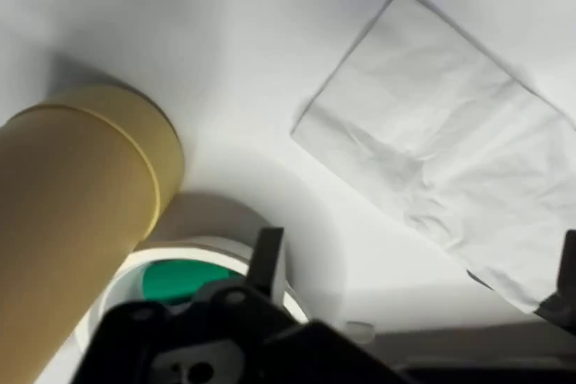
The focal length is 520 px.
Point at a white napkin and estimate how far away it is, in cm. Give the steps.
Position in the image: (457, 151)
Opposite edges: (418, 231), (528, 91)
Size in the image = sqrt((528 - 418)^2 + (231 - 91)^2) = 178 px
Actual size: about 11.0 cm
Distance = focal length * actual size / size in the image = 520 * 11.0 / 178 = 32.1 cm
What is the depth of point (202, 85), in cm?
30.7
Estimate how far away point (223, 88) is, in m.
0.308
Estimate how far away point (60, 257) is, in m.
0.205
